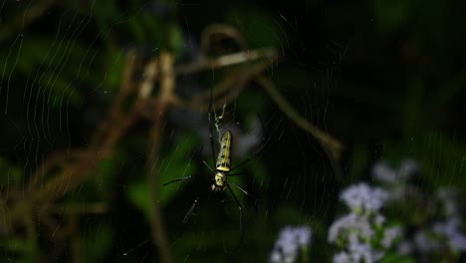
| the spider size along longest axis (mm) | 135 |
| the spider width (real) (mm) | 86 |
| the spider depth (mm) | 785 |
